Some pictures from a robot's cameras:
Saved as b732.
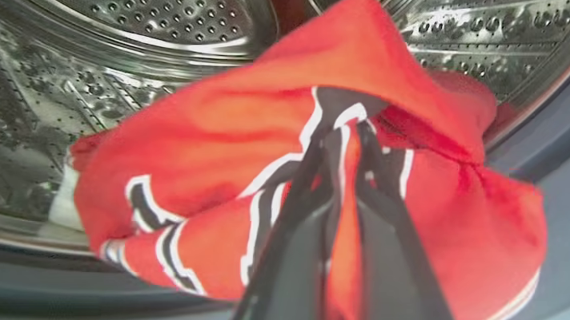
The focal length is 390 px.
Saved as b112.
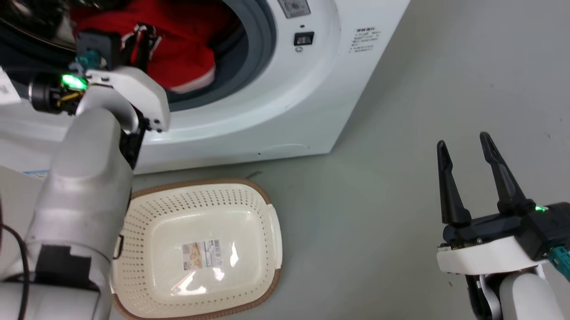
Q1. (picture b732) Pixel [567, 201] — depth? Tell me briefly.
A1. Approximately 0.161 metres.

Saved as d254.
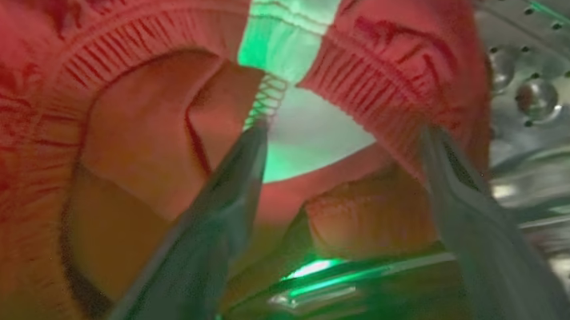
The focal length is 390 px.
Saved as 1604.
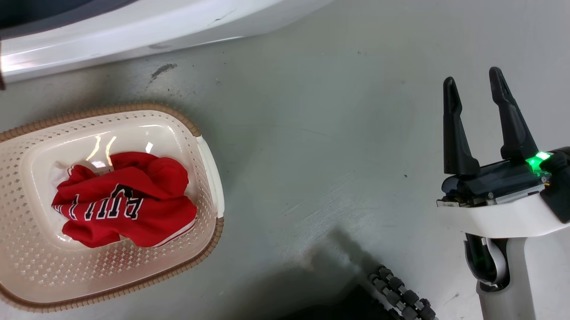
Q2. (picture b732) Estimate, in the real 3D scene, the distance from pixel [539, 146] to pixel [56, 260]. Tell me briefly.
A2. About 0.224 metres apart.

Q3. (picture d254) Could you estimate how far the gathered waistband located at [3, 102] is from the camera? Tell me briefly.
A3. The gathered waistband located at [3, 102] sits about 0.149 metres away.

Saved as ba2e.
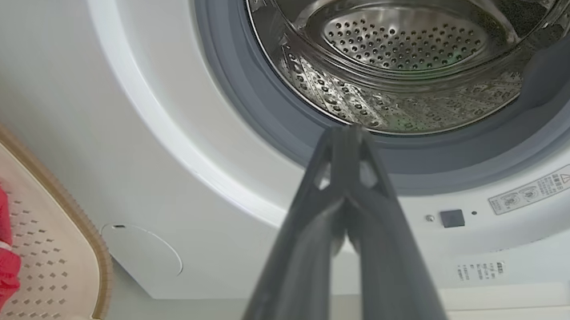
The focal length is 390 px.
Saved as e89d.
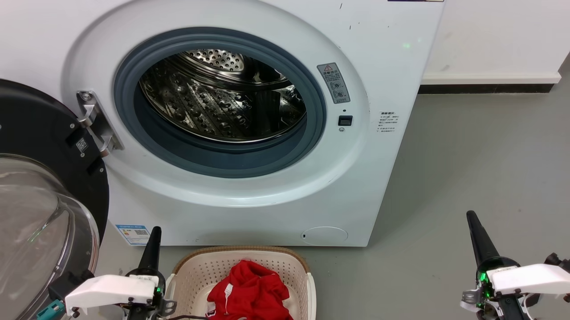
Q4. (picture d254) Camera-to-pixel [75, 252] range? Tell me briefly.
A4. I'd estimate 0.151 metres.

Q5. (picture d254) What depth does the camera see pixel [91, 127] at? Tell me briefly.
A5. That's 0.150 metres.

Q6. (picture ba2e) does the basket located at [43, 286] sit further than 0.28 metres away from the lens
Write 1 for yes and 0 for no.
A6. 1

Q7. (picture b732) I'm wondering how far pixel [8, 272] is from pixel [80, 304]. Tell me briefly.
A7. I get 0.029 metres.

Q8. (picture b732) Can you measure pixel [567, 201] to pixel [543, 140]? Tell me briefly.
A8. I get 0.031 metres.

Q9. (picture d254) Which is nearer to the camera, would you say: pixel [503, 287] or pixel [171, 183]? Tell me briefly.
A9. It looks like pixel [503, 287] is nearer.

